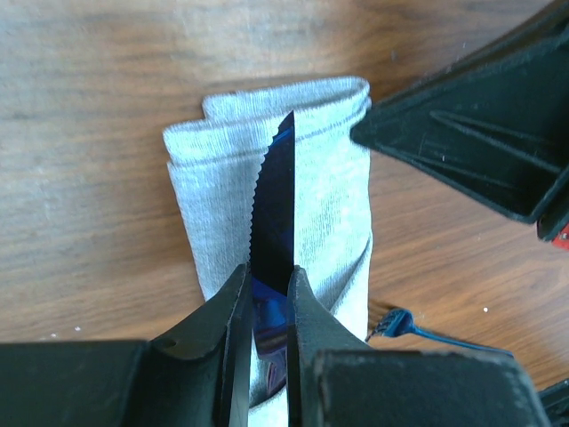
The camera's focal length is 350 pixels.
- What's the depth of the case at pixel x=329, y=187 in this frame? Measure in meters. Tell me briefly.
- The camera sees the case at pixel x=329, y=187 at a depth of 0.161 m.
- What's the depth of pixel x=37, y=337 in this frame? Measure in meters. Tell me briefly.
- The camera sees pixel x=37, y=337 at a depth of 0.157 m.
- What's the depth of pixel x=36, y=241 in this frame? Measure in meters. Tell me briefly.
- The camera sees pixel x=36, y=241 at a depth of 0.140 m.
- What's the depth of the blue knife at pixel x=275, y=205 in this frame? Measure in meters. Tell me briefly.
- The camera sees the blue knife at pixel x=275, y=205 at a depth of 0.131 m.
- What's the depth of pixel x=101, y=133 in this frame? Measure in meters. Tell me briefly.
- The camera sees pixel x=101, y=133 at a depth of 0.133 m.
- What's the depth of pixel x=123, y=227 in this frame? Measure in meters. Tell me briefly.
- The camera sees pixel x=123, y=227 at a depth of 0.150 m.
